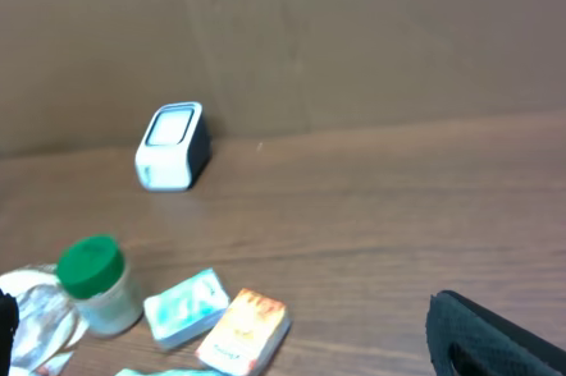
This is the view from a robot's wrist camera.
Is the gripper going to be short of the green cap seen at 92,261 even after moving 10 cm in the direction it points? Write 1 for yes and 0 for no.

1

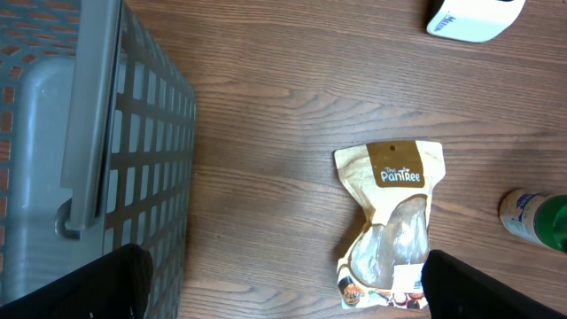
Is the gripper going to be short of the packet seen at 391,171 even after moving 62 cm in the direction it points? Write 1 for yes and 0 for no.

0

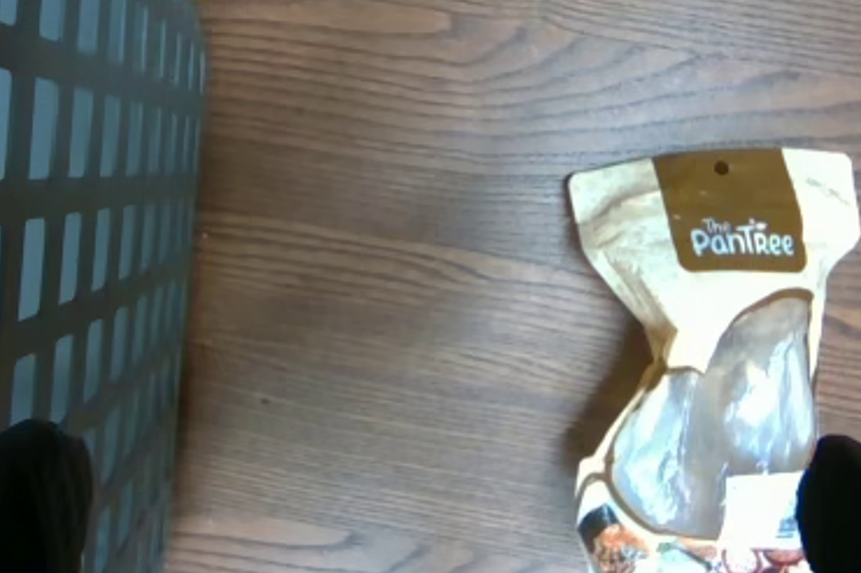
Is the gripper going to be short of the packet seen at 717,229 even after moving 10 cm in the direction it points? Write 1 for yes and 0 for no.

1

